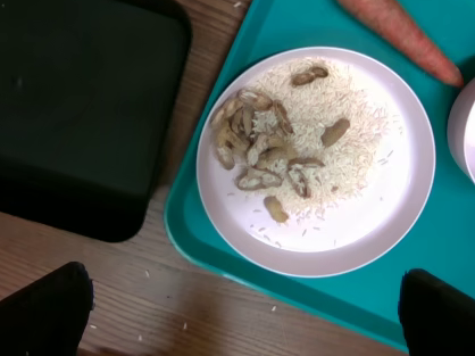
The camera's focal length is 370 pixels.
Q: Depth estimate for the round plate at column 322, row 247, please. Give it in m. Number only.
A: 0.320
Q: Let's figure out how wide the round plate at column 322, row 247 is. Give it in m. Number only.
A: 0.186
